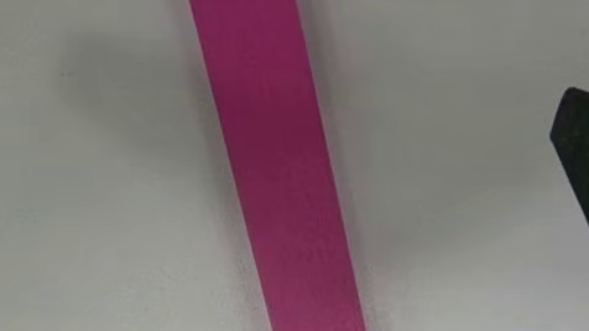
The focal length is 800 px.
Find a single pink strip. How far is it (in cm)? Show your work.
Location: (260, 89)
Edge pixels: (215, 107), (314, 82)
Apparent size = √((314 - 215)² + (107 - 82)²) = 102 px
Physical size ≈ 1.8 cm
Depth = focal length × physical size / apparent size = 800 × 1.8 / 102 = 14.1 cm
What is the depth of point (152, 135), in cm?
15.0
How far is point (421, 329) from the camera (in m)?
0.16
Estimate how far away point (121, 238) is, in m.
0.16
